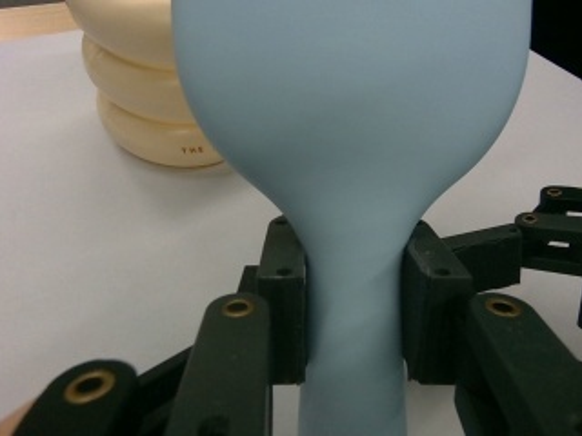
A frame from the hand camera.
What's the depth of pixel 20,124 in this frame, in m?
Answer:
0.256 m
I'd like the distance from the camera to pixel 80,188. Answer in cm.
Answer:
23.1 cm
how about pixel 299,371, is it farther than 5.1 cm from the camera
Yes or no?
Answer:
Yes
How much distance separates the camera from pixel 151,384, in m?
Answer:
0.066 m
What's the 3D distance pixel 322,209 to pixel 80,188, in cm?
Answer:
20.1 cm
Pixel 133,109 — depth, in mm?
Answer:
214 mm
